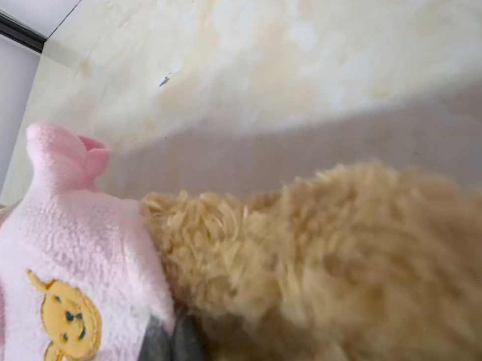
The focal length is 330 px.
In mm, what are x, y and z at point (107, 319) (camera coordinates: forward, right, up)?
(97, -40, -38)

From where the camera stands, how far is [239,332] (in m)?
0.09

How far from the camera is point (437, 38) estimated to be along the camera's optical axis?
16.3 cm

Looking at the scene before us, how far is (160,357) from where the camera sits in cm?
7.6

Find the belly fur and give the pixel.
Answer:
(378, 292)

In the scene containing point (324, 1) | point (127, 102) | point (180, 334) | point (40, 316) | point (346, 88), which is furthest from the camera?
point (127, 102)

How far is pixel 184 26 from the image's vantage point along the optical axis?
301 mm

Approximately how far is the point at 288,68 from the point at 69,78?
0.44 meters

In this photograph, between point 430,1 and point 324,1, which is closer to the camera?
point 430,1

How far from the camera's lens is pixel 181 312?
0.302 ft

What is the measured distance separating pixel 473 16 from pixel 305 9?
0.286 feet

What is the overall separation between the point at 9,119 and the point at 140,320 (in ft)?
2.63

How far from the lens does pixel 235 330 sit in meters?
0.09

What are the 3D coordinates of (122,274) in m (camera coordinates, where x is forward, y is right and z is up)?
(0.096, -0.035, -0.026)

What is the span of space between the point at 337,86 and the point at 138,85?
0.22m

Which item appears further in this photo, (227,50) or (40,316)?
(227,50)

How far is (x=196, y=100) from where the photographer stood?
0.26 meters

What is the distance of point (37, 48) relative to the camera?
28.50 inches
